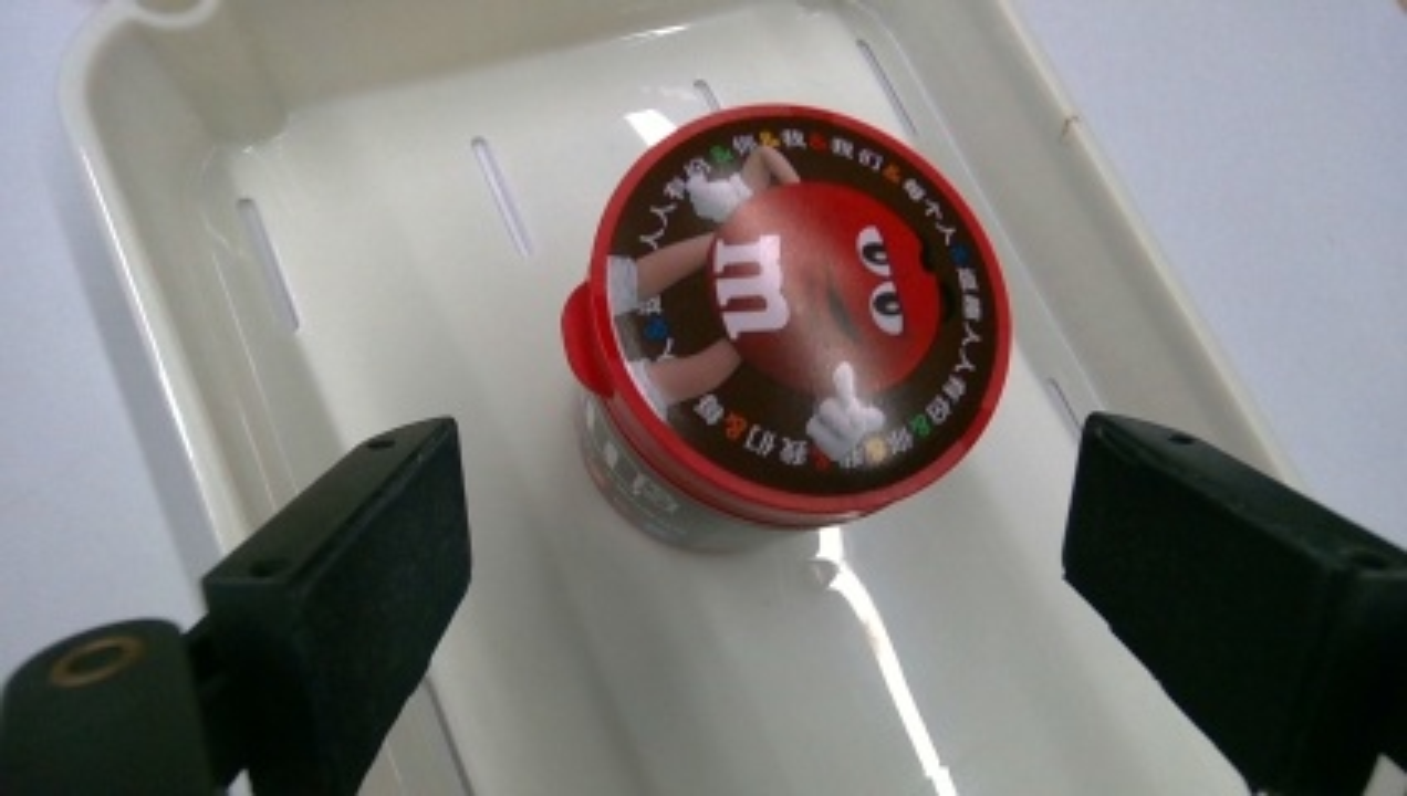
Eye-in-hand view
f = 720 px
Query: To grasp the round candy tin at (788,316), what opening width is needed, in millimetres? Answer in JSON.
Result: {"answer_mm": 69}
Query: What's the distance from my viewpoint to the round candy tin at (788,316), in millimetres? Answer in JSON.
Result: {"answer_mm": 102}
